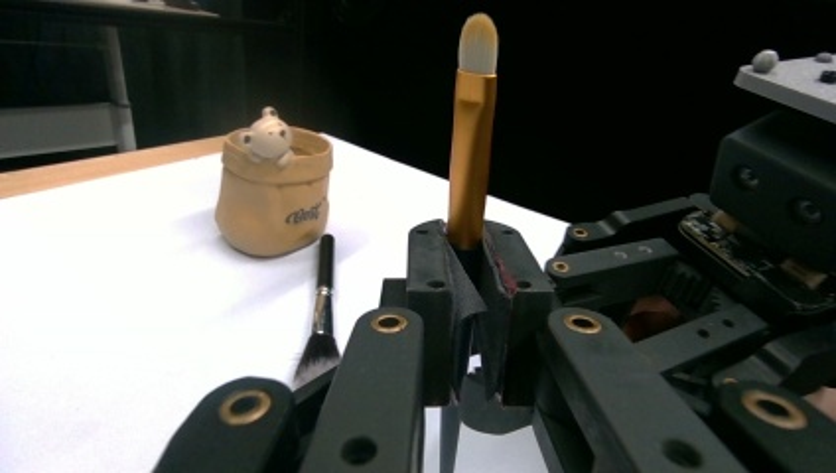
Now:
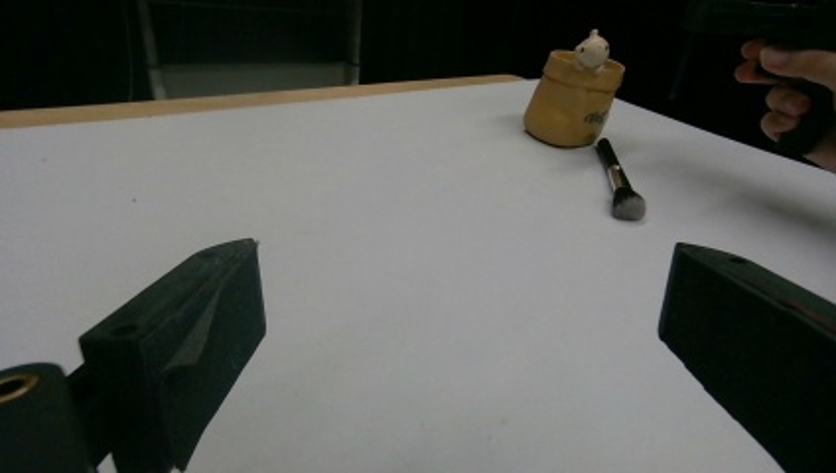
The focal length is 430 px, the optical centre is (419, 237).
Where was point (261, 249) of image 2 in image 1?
out of view
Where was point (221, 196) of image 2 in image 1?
out of view
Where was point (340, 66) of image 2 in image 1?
[104, 109]
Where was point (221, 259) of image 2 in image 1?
on the gripper
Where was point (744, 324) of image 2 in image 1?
on the gripper
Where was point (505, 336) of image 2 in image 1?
out of view
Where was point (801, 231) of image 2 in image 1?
hidden
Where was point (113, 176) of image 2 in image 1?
out of view
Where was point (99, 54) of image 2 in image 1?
out of view
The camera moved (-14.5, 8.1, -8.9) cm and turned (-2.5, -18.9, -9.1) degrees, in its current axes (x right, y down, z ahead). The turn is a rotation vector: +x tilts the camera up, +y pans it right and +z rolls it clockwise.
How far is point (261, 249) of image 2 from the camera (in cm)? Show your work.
Match in image 1: out of view, so can't triangulate
Estimated depth ≈ 23.5 cm
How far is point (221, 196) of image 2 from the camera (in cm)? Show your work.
Match in image 1: out of view, so can't triangulate
Estimated depth ≈ 27.3 cm
